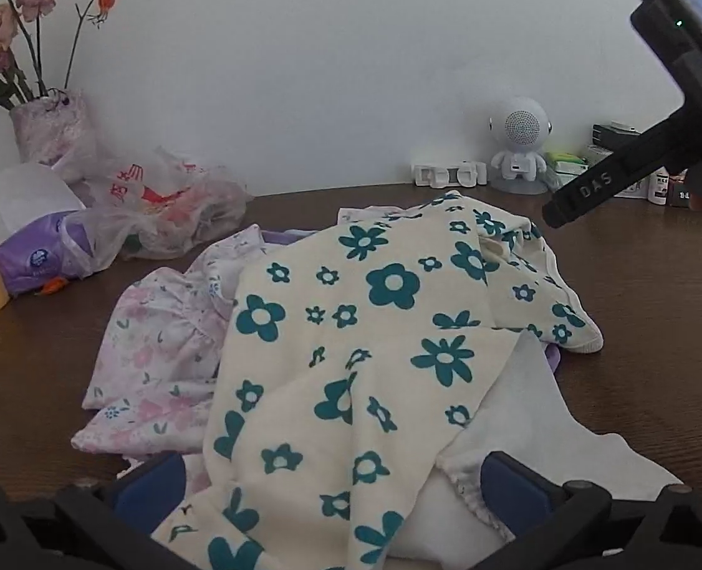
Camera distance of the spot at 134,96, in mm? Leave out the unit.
615
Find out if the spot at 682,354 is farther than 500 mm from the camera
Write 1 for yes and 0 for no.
0
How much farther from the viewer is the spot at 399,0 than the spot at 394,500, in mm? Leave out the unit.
418
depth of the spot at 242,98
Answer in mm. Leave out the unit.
620
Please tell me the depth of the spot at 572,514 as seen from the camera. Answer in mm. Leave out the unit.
75
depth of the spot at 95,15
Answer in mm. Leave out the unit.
458
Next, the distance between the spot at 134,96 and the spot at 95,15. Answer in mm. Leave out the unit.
169
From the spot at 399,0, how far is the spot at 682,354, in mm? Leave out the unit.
545
